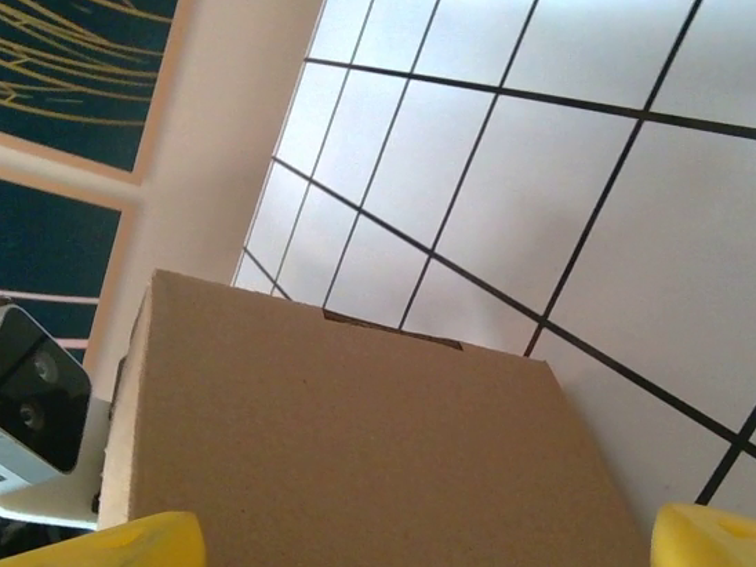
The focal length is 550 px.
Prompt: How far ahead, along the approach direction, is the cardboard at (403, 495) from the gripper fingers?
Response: 45 millimetres

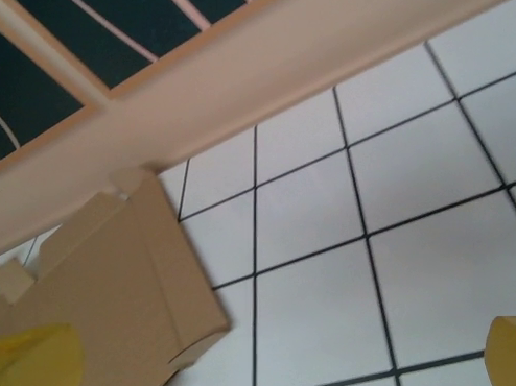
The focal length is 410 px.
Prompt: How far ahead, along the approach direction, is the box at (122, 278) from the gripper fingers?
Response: 288 millimetres

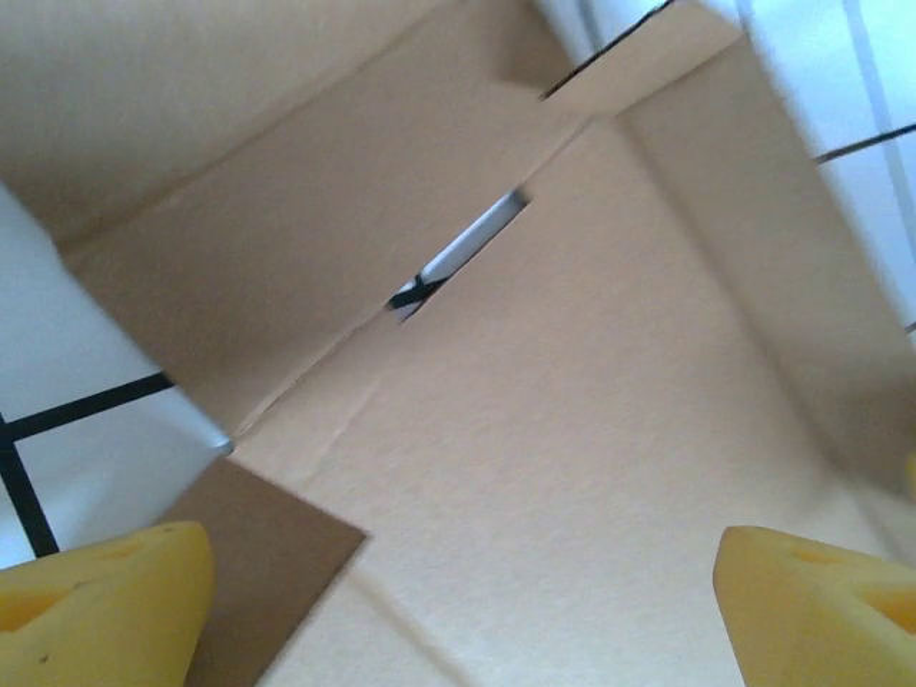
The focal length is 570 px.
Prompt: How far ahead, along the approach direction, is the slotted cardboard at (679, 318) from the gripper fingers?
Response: 123 millimetres

